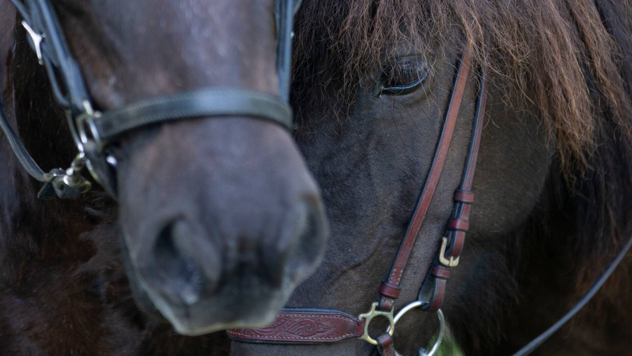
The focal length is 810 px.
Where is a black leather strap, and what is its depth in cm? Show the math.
Location: (195, 109)
Edge pixels: (94, 120), (287, 105)
Span in pixels = sqrt((287 - 94)**2 + (120 - 105)**2) = 194 px
True span ~ 12.5 cm
Depth = focal length * true span / span in pixels = 810 * 12.5 / 194 = 52.2 cm
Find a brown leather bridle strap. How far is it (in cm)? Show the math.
Location: (428, 186)
Edge pixels: (385, 309), (470, 52)
Span in pixels = sqrt((470 - 385)**2 + (309 - 52)**2) = 271 px
True span ~ 23.7 cm
Depth = focal length * true span / span in pixels = 810 * 23.7 / 271 = 70.8 cm
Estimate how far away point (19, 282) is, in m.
0.793
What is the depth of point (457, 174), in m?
0.726
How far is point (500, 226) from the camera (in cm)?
77.8
